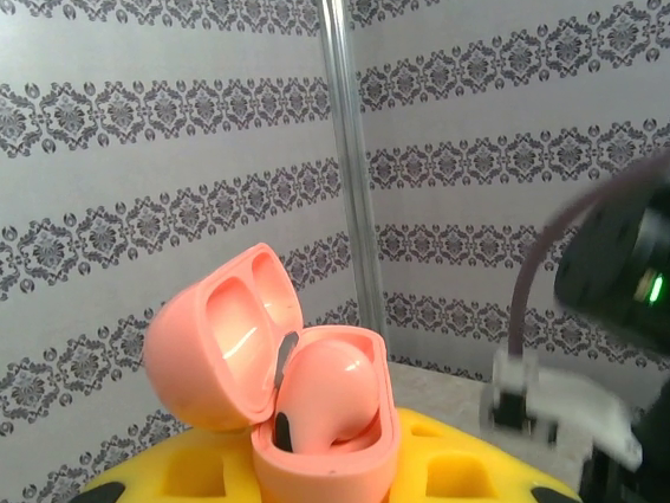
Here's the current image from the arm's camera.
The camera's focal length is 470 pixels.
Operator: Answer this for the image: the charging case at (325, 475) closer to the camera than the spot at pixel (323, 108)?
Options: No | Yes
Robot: Yes
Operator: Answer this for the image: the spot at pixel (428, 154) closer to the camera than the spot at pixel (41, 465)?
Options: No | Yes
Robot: No
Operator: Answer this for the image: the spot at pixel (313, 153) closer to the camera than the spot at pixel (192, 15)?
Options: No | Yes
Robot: No
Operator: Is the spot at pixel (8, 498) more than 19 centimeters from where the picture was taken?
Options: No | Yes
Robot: Yes
